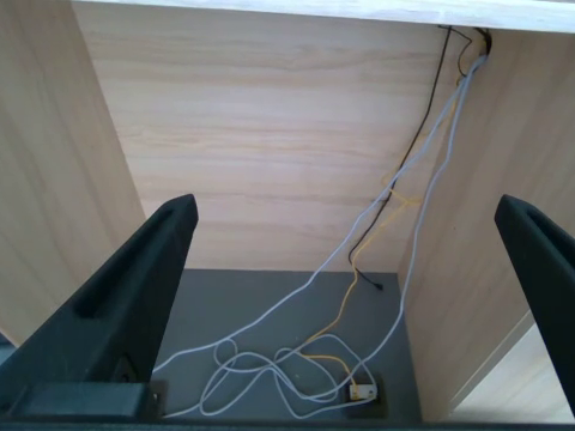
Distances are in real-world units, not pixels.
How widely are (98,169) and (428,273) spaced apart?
2.470 ft

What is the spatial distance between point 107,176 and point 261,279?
0.516 m

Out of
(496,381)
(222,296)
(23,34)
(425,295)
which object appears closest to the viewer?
(23,34)

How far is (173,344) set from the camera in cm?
106.9

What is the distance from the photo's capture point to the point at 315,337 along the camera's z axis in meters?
1.074

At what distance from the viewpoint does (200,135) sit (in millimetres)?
893

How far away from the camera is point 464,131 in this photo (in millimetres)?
770

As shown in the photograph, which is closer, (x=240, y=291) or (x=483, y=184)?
(x=483, y=184)

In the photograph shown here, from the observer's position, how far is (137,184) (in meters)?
0.998

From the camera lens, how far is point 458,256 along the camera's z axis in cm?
78.6

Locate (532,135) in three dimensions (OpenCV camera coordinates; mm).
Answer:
(346, -112, 552)

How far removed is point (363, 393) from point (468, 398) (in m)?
0.302

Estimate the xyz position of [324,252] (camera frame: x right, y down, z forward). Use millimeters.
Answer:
(102, 112, 1156)

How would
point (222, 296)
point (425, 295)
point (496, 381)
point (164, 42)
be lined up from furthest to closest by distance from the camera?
1. point (222, 296)
2. point (425, 295)
3. point (164, 42)
4. point (496, 381)

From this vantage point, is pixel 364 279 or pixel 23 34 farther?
pixel 364 279

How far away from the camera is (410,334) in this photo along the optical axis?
3.502 ft

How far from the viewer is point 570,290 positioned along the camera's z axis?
90 millimetres

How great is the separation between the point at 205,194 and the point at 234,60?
359mm

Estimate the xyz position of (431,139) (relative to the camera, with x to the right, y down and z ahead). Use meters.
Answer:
(0.312, -0.162, 0.865)

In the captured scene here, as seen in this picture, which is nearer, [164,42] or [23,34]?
[23,34]

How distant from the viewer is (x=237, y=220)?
3.526 ft

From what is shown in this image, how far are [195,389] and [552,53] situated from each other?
988 mm

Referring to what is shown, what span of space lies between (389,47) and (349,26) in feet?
0.276
